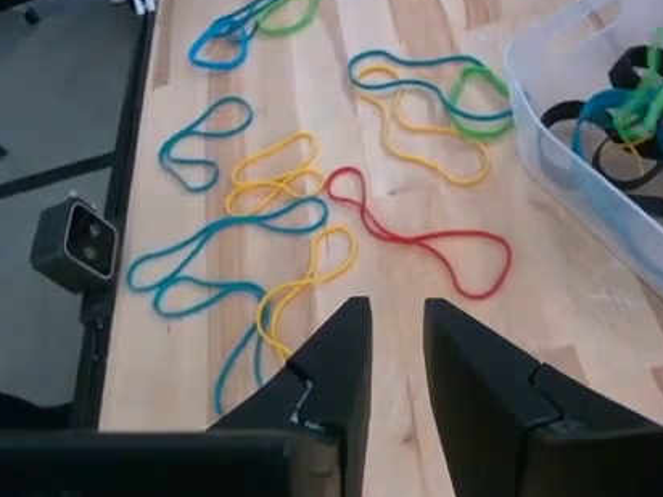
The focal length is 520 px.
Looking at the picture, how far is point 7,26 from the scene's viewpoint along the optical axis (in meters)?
2.452

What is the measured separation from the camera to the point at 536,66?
36.5 cm

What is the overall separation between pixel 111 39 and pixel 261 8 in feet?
6.341

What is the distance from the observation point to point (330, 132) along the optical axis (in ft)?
1.274

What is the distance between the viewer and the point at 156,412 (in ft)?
1.021

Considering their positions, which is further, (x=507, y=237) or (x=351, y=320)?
(x=507, y=237)

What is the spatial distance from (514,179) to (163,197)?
0.253 m

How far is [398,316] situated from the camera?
0.300m

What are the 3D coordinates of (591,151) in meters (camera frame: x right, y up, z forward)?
(0.160, 0.060, 0.313)

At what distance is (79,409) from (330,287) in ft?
0.557

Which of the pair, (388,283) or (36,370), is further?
(36,370)

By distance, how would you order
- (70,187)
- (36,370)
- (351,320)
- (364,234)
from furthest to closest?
(70,187)
(36,370)
(364,234)
(351,320)

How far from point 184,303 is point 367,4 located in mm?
302

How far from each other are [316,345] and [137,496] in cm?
4.8

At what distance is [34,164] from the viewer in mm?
1843

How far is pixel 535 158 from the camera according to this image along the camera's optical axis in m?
0.303

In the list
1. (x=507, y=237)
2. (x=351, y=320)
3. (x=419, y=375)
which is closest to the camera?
(x=351, y=320)

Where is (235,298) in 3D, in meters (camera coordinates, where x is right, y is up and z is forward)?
(-0.060, -0.031, 0.337)

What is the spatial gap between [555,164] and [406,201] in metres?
0.095

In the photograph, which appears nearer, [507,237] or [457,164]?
[507,237]

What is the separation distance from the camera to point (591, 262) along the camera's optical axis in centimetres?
28.4

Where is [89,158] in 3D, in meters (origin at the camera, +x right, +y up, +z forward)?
(-0.804, 0.301, 1.776)

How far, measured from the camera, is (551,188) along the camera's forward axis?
30.9 cm
